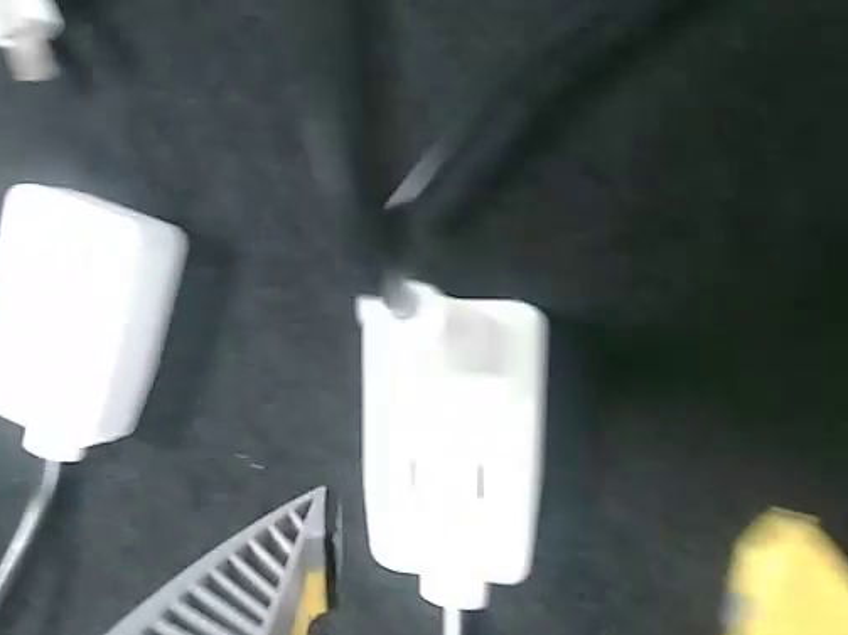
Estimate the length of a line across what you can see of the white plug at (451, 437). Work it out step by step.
Physical span ≈ 5.8 cm
Opposite edges: (451, 298), (451, 607)
Span in pixels = 607 − 298 = 309 px
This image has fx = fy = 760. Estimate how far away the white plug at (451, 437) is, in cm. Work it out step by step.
Distance from the camera = focal length × physical span ÷ span in pixels = 760 × 5.8 ÷ 309 = 14.3 cm
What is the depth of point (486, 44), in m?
0.148
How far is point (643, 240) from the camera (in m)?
0.143
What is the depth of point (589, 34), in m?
0.142
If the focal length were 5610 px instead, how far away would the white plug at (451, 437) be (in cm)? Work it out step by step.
Distance from the camera = focal length × physical span ÷ span in pixels = 5610 × 5.8 ÷ 309 = 105.3 cm
